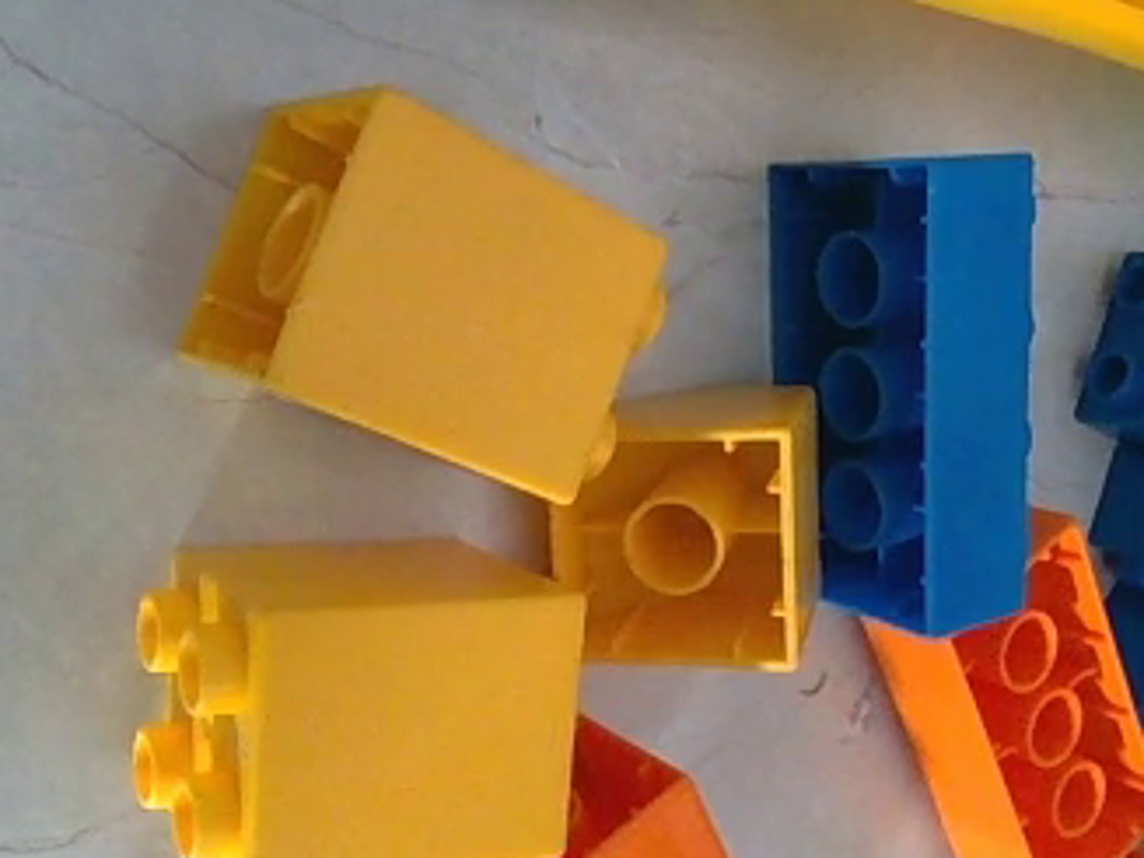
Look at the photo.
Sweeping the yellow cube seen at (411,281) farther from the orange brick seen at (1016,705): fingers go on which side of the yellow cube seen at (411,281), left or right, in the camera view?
right
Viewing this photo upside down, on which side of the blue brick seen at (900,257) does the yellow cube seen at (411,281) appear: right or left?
right
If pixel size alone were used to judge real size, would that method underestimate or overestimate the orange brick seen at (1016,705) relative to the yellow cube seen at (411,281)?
underestimate
